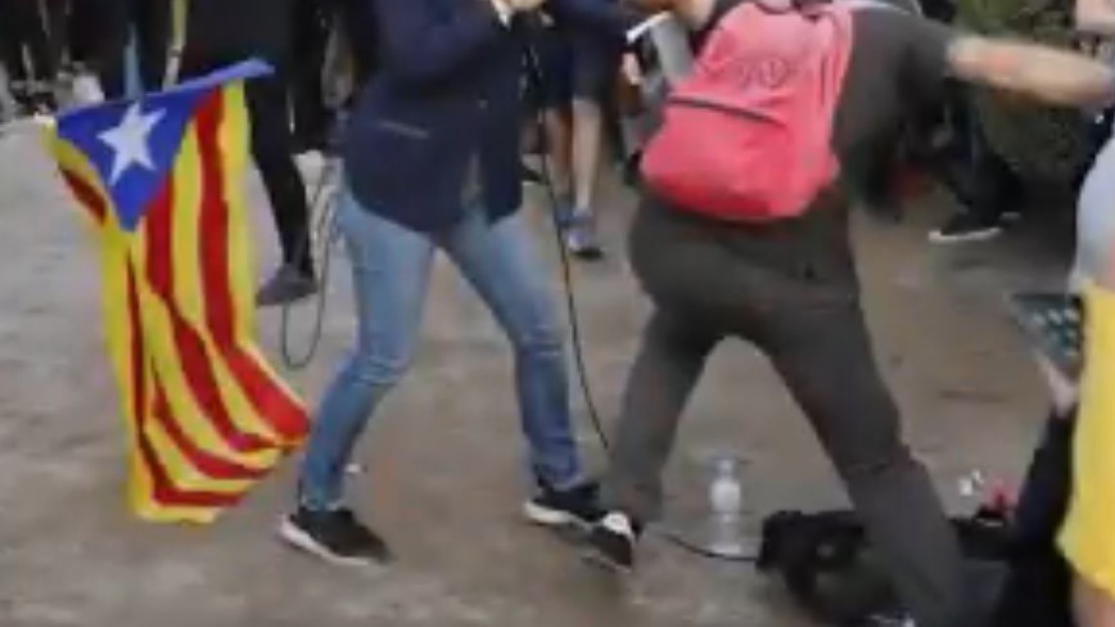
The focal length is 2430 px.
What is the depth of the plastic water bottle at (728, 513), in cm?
575.4
